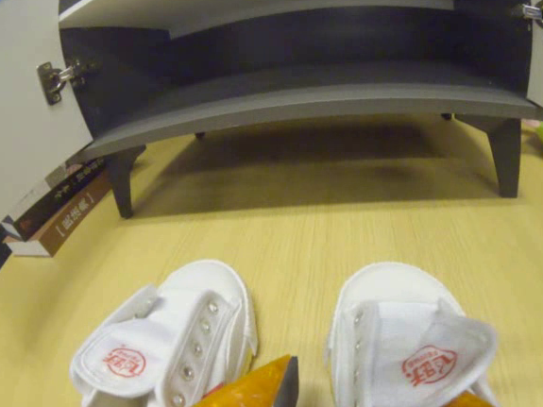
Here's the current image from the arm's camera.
The wooden floor at column 330, row 217 appears at a camera distance of 0.288 m.
Between the point at column 158, row 375 and the point at column 264, row 346, the more distant from the lens is the point at column 264, row 346.
Relative to the camera, the point at column 500, row 291 is deeper than the point at column 505, row 354 by 0.042 m.
